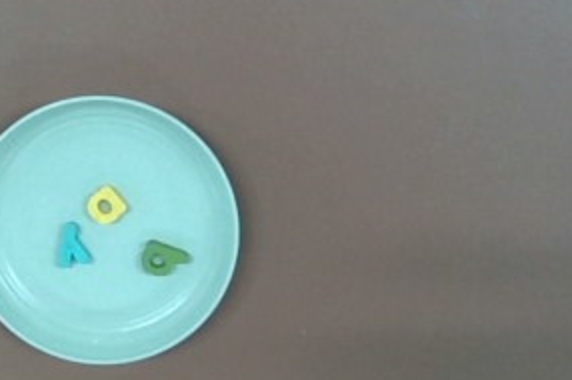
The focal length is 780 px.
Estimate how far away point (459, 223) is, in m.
0.576
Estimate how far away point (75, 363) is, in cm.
60.0
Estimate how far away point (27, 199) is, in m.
0.571
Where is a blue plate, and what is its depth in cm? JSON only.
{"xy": [101, 285], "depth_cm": 58.5}
